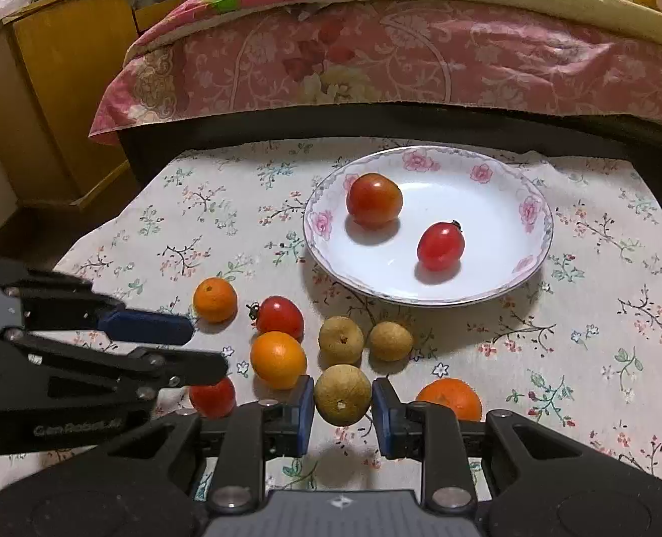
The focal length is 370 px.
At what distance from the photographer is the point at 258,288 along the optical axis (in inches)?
10.75

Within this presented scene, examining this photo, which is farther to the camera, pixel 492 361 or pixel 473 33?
pixel 473 33

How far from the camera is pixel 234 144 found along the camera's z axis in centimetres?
44.5

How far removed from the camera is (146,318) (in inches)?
7.17

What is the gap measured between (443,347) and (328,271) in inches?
3.25

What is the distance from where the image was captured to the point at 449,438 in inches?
2.94

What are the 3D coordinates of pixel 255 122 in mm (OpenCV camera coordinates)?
(-89, -175, 418)

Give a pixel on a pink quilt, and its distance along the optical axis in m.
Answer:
[388, 61], 0.331 m

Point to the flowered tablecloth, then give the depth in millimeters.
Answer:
(614,352), 183 millimeters

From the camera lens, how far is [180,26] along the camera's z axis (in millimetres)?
366

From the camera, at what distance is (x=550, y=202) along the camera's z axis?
28.4 centimetres

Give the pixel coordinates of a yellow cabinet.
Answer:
(61, 101)

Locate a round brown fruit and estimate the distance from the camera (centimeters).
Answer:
(343, 403), 12.7 centimeters

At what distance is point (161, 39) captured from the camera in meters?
0.391

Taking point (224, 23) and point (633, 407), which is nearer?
point (633, 407)

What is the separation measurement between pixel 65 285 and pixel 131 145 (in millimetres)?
406

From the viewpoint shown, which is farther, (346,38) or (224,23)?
(224,23)

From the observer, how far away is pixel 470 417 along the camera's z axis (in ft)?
0.519

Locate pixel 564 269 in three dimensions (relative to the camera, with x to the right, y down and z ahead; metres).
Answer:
(0.170, -0.002, 0.237)

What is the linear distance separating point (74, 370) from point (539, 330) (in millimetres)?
245

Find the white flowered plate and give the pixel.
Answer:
[438, 297]

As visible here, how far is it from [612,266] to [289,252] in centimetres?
25.5
